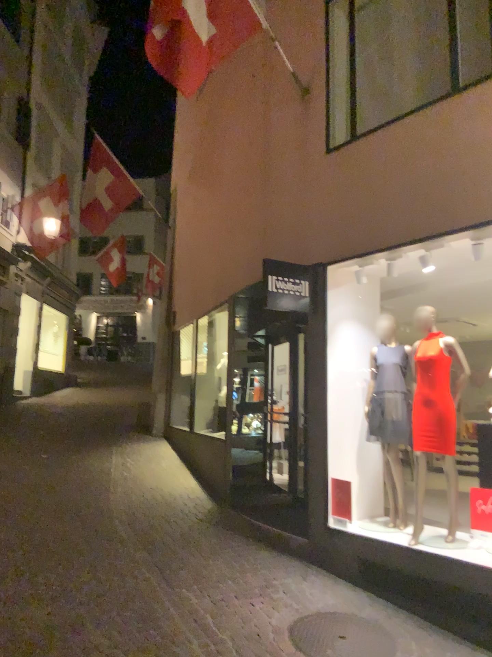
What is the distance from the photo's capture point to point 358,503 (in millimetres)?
4902

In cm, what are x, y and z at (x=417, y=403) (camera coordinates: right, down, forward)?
(140, 66, 443)

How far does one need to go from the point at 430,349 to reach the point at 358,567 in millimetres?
1867

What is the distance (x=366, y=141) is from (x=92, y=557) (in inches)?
168

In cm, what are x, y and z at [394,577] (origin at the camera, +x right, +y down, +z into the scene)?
(115, 197, 419)

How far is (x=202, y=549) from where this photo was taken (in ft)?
16.0

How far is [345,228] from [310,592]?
3.07m

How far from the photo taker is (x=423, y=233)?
4.36 meters

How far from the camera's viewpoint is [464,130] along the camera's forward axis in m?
4.11

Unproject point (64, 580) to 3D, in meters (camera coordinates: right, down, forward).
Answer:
(-1.33, 1.89, 3.99)

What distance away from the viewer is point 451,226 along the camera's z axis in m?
4.16

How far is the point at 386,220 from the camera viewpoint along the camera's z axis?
4633 millimetres

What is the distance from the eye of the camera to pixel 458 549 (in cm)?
394

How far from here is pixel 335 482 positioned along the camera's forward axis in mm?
4855

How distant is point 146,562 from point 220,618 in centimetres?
103

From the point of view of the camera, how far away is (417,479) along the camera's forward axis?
438 cm
